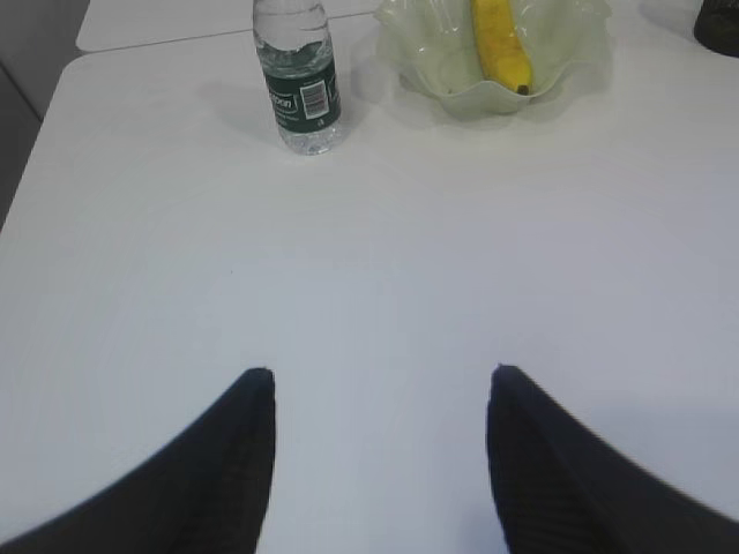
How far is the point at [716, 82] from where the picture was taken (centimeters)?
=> Approx. 52.4 cm.
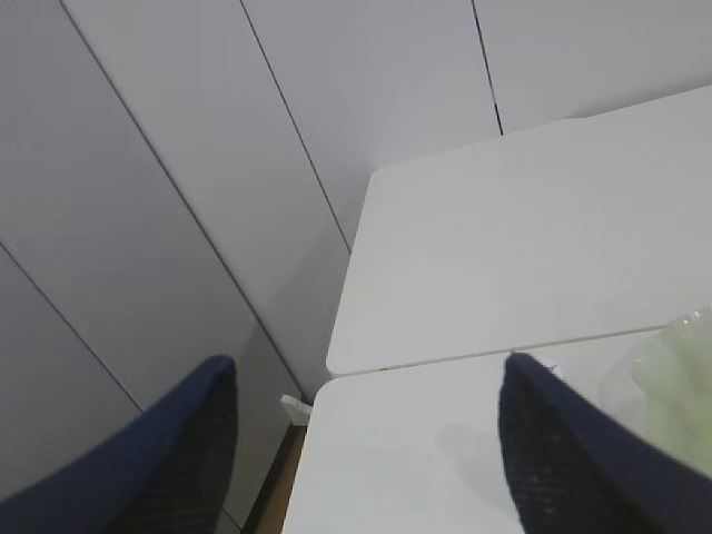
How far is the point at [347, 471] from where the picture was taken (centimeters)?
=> Approx. 56.9 cm.
